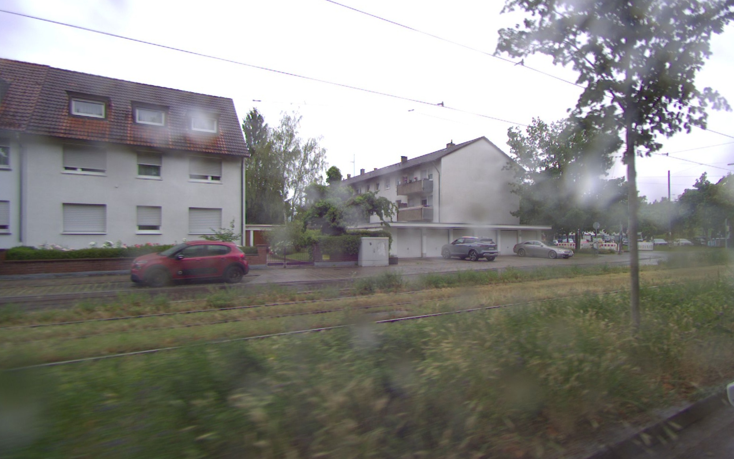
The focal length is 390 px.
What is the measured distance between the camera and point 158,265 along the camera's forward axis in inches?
536

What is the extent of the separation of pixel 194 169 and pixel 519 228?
27.6 metres

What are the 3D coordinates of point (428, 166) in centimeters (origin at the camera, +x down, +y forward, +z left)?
(-625, 4022, -640)

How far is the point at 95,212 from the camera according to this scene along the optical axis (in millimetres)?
19874

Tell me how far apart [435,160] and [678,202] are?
40.6 meters

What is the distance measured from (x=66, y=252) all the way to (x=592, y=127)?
59.5ft

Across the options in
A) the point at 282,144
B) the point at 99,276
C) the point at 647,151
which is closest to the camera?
the point at 647,151

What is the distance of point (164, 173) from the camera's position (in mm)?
21293

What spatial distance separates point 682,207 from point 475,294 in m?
57.6

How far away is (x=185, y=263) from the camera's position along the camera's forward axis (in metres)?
13.7

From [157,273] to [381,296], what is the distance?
8.16 m

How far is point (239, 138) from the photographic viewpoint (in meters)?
23.8

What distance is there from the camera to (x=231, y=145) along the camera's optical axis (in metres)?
23.0

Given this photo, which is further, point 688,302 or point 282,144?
point 282,144

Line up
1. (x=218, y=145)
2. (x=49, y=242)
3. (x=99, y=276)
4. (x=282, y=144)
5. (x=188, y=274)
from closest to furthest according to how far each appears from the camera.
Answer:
(x=188, y=274) < (x=99, y=276) < (x=49, y=242) < (x=218, y=145) < (x=282, y=144)

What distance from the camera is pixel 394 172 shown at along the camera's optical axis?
45.5m

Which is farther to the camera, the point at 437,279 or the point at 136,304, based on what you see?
the point at 437,279

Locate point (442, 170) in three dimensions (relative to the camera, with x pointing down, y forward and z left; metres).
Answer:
(-5.64, 38.68, -7.60)

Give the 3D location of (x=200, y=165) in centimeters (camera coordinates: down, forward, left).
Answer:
(-352, 2241, 957)

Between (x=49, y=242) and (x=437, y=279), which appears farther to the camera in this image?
(x=49, y=242)

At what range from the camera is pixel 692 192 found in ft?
172

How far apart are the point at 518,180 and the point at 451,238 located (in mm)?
10792

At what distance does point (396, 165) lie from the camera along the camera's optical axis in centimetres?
4430
